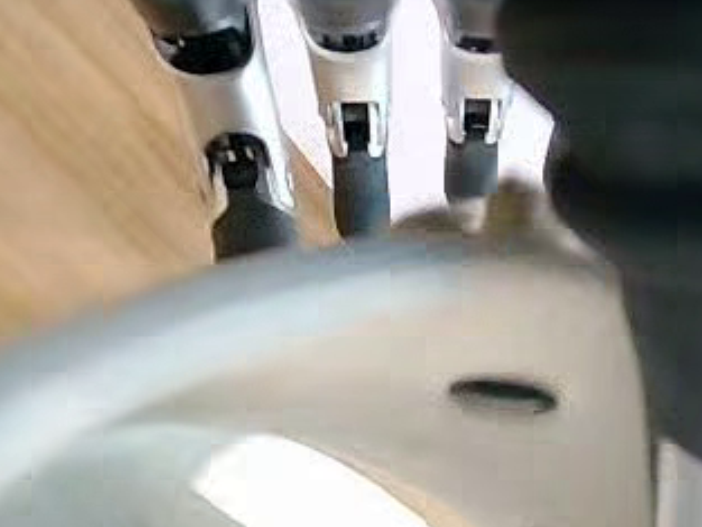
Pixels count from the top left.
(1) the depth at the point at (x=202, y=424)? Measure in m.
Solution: roughly 0.107 m
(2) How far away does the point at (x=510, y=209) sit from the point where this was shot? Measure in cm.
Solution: roughly 8.6 cm
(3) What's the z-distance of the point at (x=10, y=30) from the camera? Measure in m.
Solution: roughly 0.082 m
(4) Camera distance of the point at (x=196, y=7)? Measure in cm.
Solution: roughly 9.2 cm
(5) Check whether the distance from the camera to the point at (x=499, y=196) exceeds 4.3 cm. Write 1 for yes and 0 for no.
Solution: 1
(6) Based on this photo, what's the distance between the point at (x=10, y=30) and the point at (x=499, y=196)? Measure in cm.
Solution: roughly 6.1 cm
